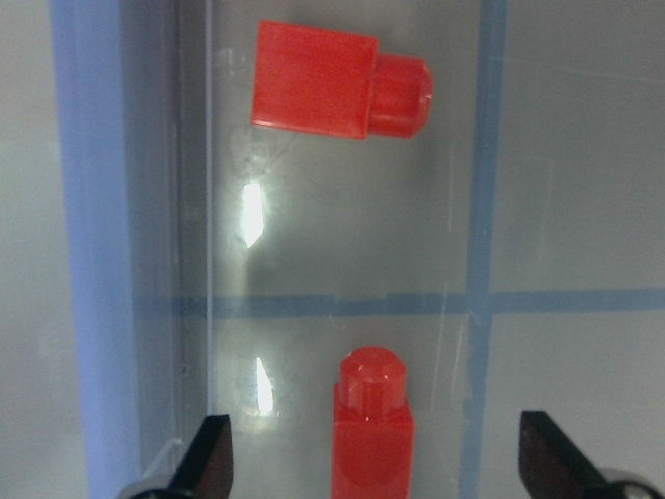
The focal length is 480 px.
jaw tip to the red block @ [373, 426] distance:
38mm
